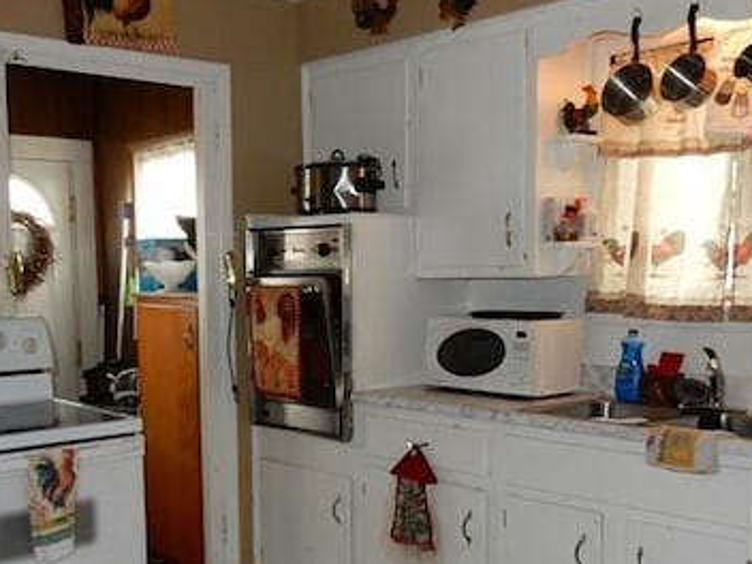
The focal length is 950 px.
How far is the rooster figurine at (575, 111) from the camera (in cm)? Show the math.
Opposite edges: (588, 84), (588, 136)
True size: about 18.1 cm
Size in pixels = 136 - 84 = 52 px
Depth = focal length * true size / size in pixels = 950 * 18.1 / 52 = 330.7 cm
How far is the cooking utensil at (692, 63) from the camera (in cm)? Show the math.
Opposite edges: (699, 7), (662, 99)
True size: about 31.6 cm
Size in pixels = sqrt((699 - 662)^2 + (99 - 7)^2) = 99 px
Depth = focal length * true size / size in pixels = 950 * 31.6 / 99 = 303.2 cm
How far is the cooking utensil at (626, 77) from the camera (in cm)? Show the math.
Opposite edges: (642, 19), (602, 111)
True size: about 33.0 cm
Size in pixels = sqrt((642 - 602)^2 + (111 - 19)^2) = 100 px
Depth = focal length * true size / size in pixels = 950 * 33.0 / 100 = 313.5 cm
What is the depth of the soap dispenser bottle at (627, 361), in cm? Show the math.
Opposite edges: (634, 328), (626, 403)
True size: about 26.2 cm
Size in pixels = sqrt((634 - 626)^2 + (403 - 328)^2) = 75 px
Depth = focal length * true size / size in pixels = 950 * 26.2 / 75 = 331.9 cm
